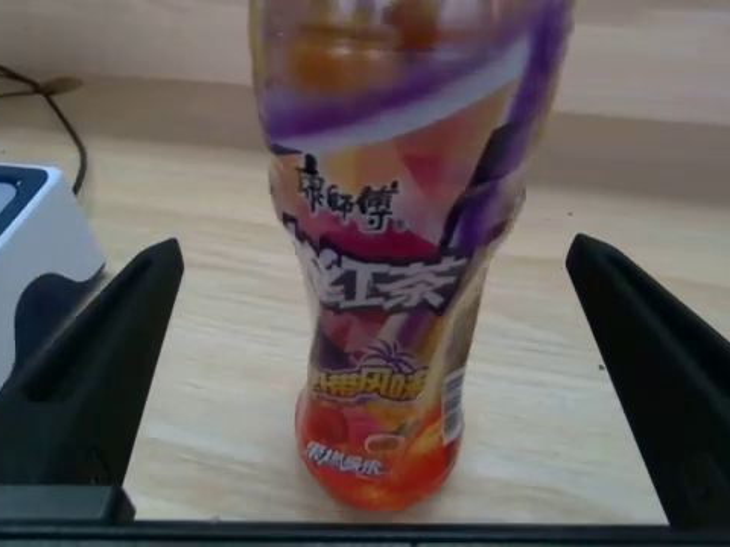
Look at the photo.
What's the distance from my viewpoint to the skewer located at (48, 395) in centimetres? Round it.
I can't spot any skewer.
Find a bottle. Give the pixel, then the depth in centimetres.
(388, 304), 11cm
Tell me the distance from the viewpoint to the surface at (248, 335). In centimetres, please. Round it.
I'd say 26cm.
